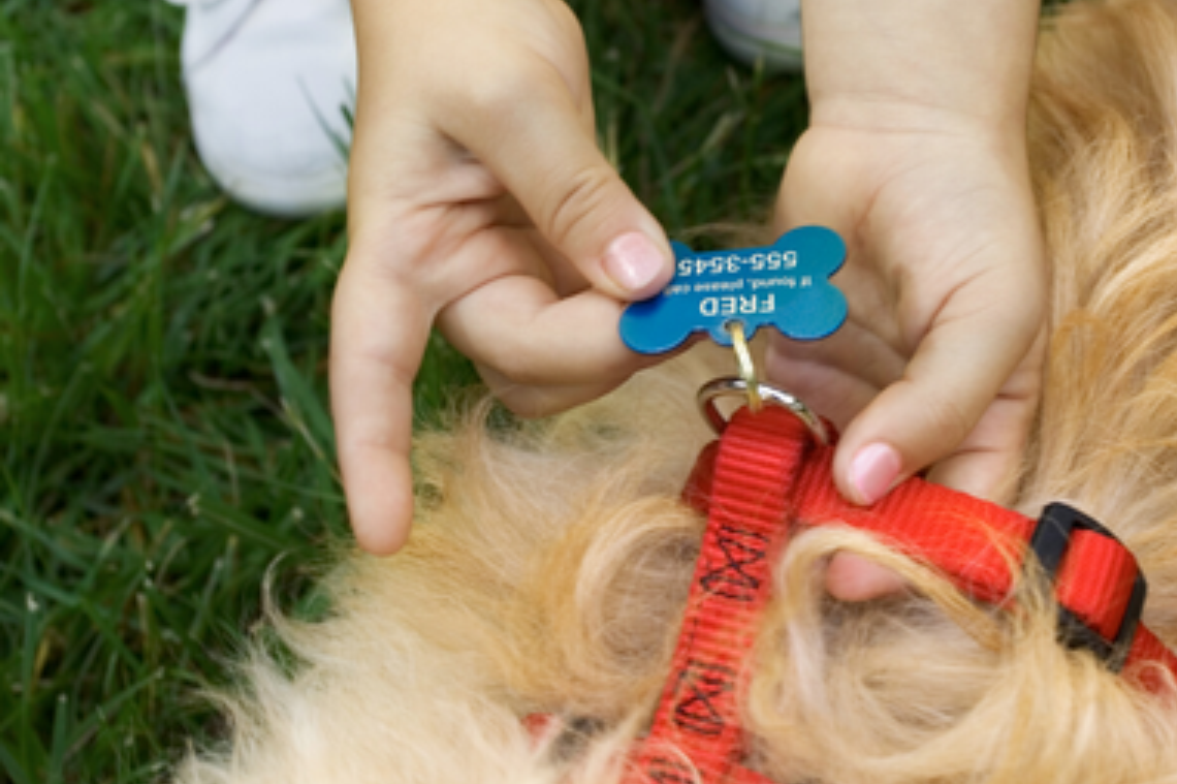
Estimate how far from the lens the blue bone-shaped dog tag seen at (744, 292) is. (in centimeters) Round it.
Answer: It's about 35 centimeters away.
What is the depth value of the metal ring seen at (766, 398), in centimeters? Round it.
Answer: Looks like 34 centimeters.
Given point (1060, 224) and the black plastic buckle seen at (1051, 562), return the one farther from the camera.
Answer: Point (1060, 224) is the farther one.
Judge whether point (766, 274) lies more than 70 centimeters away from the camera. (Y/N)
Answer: N.
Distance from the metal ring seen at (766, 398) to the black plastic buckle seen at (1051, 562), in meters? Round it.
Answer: About 0.05 meters, straight-line.
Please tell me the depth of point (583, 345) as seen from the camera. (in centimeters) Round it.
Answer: Point (583, 345) sits about 36 centimeters away.
